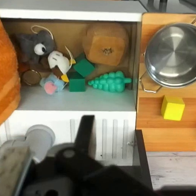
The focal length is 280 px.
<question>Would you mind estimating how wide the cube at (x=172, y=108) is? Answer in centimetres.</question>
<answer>3.6 centimetres</answer>
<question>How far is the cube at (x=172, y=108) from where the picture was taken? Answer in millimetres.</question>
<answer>438 millimetres</answer>
